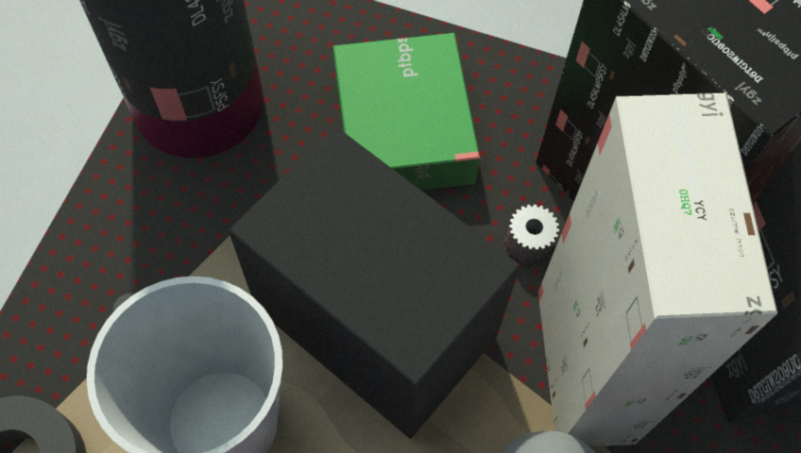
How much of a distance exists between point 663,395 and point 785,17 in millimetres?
162

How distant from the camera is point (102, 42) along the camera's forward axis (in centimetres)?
46.1

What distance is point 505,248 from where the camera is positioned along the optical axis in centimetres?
51.8

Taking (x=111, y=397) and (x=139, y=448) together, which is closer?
(x=139, y=448)

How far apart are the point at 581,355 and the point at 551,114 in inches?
5.60

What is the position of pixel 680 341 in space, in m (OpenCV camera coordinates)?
(0.095, 0.039, 0.323)

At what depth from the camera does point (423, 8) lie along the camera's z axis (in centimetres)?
150.7

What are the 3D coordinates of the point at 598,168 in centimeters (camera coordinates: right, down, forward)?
(7.6, -2.2, 36.5)

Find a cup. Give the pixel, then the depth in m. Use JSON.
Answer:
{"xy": [187, 370], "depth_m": 0.468}

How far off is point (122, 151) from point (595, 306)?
296 mm

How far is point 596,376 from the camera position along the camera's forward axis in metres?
0.382

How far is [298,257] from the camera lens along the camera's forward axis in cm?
40.8

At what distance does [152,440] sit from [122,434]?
49 millimetres

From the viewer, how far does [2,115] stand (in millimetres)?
1412

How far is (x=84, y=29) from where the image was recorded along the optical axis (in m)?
1.480

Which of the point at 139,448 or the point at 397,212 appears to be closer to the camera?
the point at 139,448

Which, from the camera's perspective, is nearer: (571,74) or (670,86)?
(670,86)

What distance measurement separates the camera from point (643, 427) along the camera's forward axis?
0.439 m
